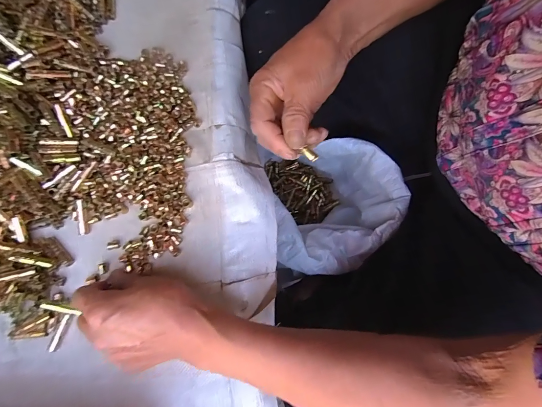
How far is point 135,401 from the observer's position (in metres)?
0.302

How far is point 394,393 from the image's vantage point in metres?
0.199

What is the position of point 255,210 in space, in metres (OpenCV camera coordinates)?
(-0.017, 0.008, 0.321)

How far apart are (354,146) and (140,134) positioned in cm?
32.8

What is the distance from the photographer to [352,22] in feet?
0.883

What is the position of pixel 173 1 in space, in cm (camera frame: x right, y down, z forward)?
(-12.2, -25.4, 36.8)

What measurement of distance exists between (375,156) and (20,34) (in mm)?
485

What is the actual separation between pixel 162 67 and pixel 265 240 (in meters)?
0.238

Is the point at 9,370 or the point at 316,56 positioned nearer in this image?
the point at 316,56

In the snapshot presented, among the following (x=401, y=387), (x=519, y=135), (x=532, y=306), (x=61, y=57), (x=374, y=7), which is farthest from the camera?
(x=61, y=57)

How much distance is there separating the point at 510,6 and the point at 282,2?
0.266 metres

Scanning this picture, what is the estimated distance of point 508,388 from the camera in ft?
0.591

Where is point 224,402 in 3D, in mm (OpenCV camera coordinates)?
(-47, 200, 295)

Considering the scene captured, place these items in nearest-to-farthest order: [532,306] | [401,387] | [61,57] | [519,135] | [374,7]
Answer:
[401,387] < [519,135] < [374,7] < [532,306] < [61,57]

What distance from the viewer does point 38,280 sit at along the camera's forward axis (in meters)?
0.313

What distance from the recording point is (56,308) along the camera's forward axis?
0.306 metres

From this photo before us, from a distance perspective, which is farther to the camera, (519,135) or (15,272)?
(15,272)

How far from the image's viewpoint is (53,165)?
326mm

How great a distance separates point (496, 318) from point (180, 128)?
1.330 ft

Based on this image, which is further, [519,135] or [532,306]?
[532,306]

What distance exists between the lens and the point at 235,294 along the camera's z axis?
0.307 m

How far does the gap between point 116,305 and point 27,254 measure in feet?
0.479

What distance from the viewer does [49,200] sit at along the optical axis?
31.9cm
